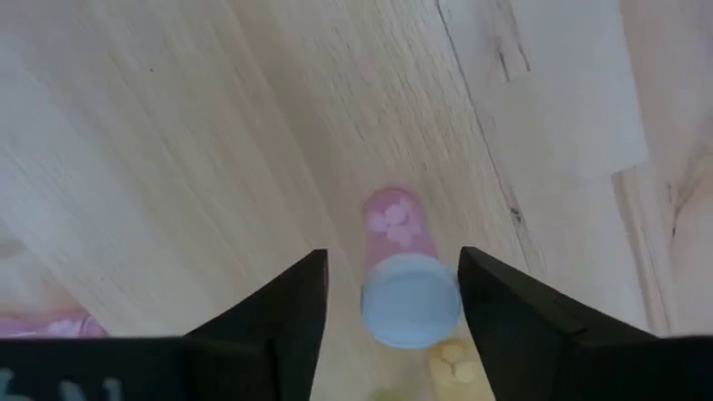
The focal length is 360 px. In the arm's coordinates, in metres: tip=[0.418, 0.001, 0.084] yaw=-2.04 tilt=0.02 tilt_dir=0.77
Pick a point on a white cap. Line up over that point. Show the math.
White cap: pixel (411, 303)
Where the gripper would land: (394, 264)
Offset right in the image ≈ 0.004 m
Offset up in the image ≈ -0.004 m
Image right, in the arm's axes = (cos(yaw), sin(yaw)) = (cos(-2.04), sin(-2.04)) = (-0.452, -0.892)
Image up, in the arm's axes = (-sin(yaw), cos(yaw)) = (0.892, -0.452)
Move = offset right × image right + offset up × image up = 0.004 × (-0.452, -0.892) + (-0.004) × (0.892, -0.452) = (-0.005, -0.002) m
New position = tip + move = (0.418, 0.001) + (-0.005, -0.002) = (0.413, -0.001) m
Distance to move = √((-0.005)² + (-0.002)²) = 0.005 m
Lined up before the move (within 0.02 m)? 0.005 < 0.02, so yes
